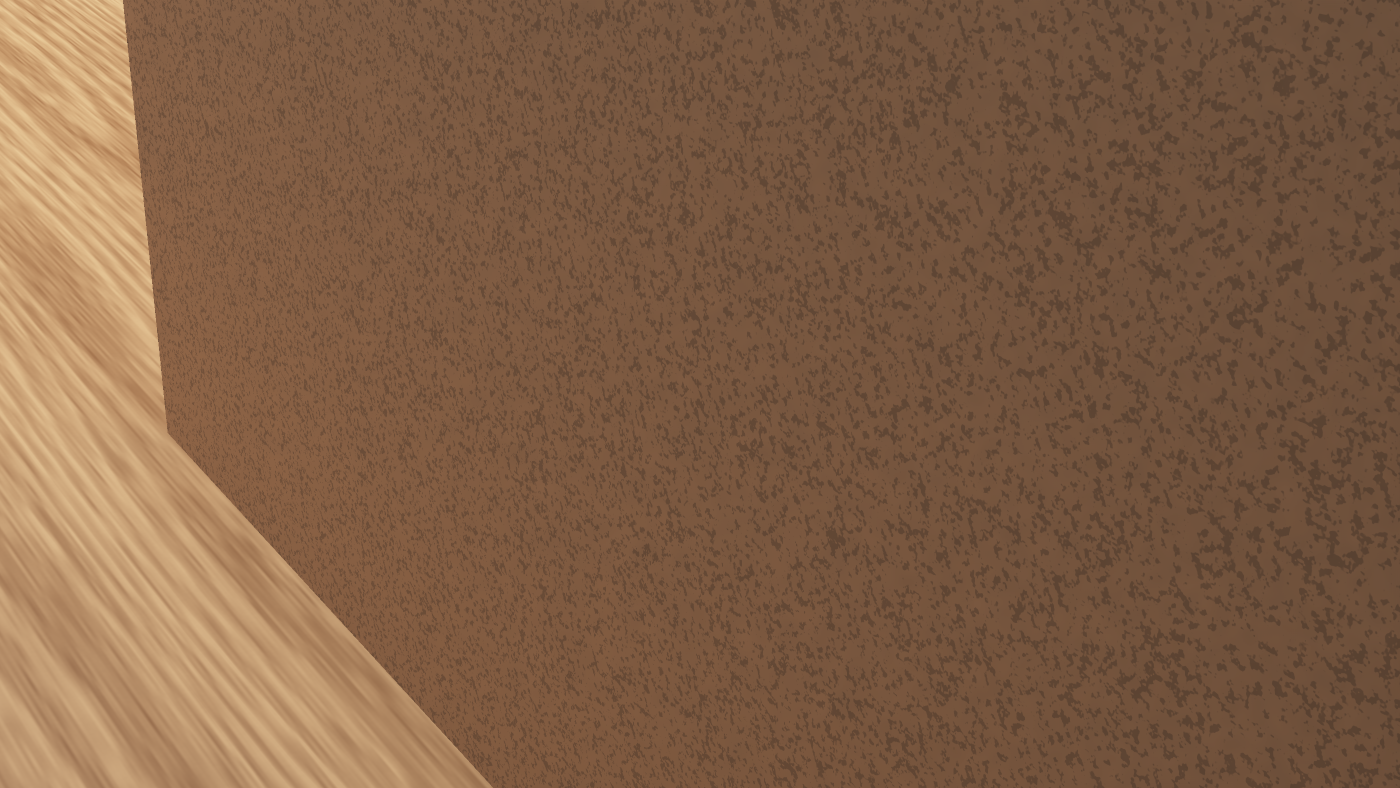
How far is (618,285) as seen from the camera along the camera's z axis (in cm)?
19.6

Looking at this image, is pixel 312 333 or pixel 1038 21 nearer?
pixel 1038 21

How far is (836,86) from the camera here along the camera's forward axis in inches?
6.23

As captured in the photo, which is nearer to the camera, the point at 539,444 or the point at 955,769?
the point at 955,769

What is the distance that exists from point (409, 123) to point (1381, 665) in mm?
138

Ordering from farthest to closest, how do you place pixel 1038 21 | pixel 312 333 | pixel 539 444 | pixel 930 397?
pixel 312 333 → pixel 539 444 → pixel 930 397 → pixel 1038 21

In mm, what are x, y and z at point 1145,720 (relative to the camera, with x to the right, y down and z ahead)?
(34, 25, 146)

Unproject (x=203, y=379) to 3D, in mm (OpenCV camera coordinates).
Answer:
(-83, -2, 314)

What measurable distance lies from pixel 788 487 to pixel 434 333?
0.072 m

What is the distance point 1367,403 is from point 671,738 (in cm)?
10.7

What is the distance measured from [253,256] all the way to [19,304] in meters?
0.124

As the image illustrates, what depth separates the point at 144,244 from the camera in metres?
0.411

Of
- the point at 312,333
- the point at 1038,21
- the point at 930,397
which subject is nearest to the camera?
the point at 1038,21

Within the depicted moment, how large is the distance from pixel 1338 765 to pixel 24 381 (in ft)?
0.922

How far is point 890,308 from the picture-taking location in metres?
0.160

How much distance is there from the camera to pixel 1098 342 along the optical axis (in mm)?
140

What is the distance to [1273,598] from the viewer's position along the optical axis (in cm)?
13.2

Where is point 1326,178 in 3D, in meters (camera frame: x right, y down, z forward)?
(0.040, -0.014, 0.120)

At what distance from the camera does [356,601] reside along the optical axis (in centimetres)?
28.0

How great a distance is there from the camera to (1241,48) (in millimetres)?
123

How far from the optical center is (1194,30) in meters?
0.126

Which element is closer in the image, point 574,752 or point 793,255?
point 793,255

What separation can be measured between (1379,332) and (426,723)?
17.6 cm
